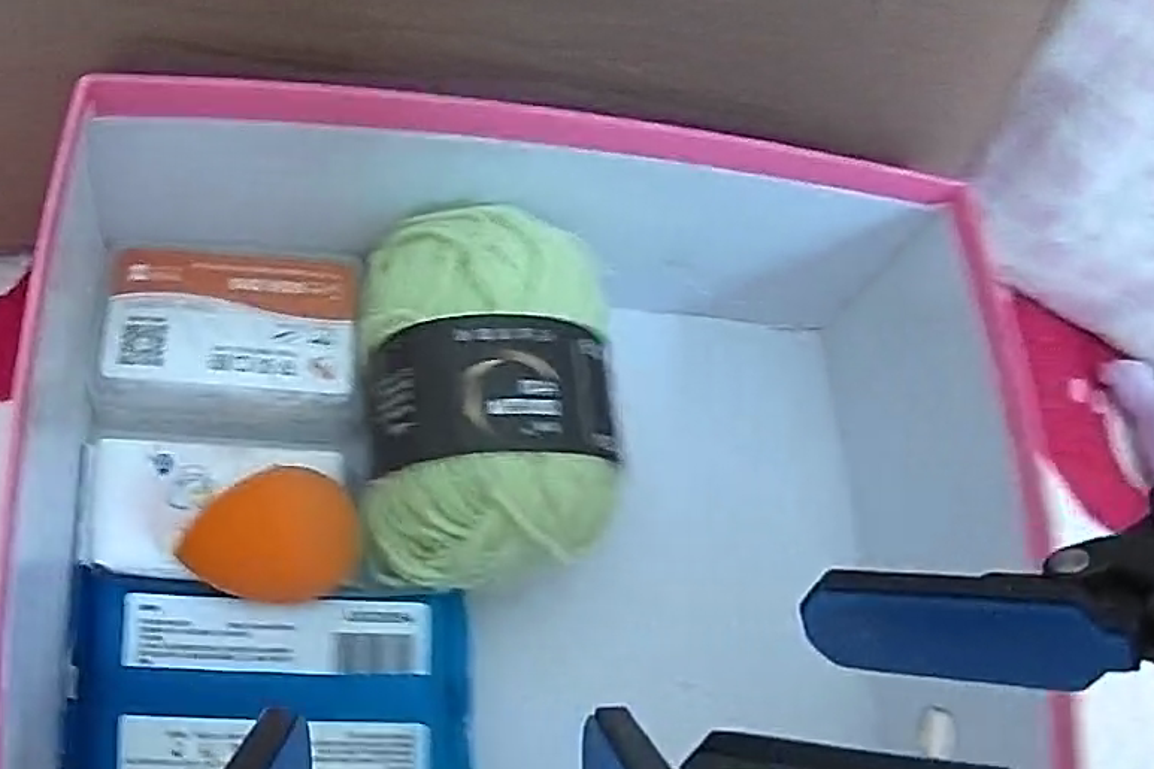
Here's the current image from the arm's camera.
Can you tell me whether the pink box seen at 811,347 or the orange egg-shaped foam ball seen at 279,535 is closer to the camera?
orange egg-shaped foam ball

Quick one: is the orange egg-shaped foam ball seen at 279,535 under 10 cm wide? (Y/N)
Y

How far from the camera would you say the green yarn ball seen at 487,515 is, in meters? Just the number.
0.317

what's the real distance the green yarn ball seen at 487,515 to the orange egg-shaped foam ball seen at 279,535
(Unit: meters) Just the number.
0.059

